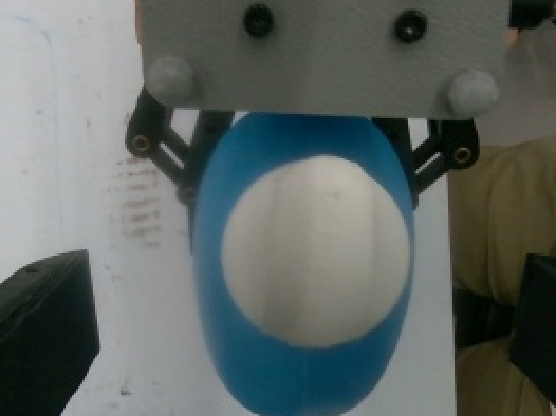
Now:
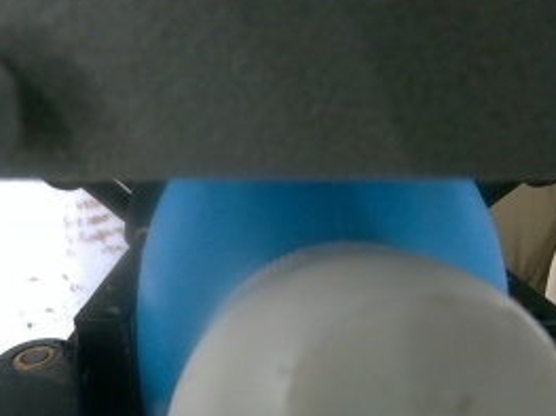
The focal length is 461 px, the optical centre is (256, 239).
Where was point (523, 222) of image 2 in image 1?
[525, 241]
